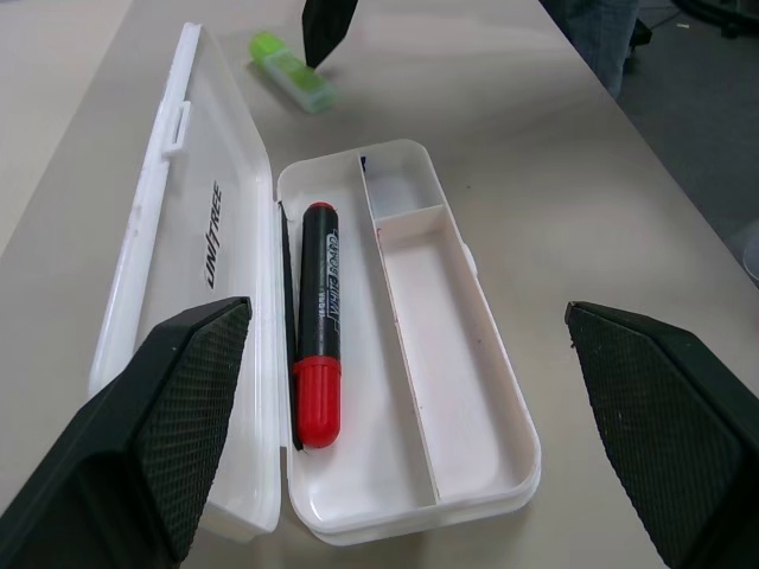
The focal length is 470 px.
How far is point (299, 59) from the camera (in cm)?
31.0
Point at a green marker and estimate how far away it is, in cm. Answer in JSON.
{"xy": [288, 71], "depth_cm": 28.7}
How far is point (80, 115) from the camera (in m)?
0.318
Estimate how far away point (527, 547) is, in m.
0.123
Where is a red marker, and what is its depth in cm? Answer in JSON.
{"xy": [317, 368], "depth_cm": 15.9}
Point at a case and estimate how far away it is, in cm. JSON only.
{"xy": [435, 449], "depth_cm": 14.7}
